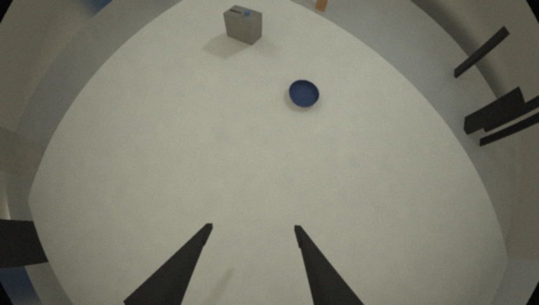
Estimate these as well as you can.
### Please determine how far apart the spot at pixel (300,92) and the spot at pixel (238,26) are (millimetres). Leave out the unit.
173

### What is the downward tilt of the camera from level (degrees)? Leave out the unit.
76

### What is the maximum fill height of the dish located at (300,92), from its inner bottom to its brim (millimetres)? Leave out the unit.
8

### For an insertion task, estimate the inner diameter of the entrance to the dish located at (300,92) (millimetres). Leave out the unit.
49

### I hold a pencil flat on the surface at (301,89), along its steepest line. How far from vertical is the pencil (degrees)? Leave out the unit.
90

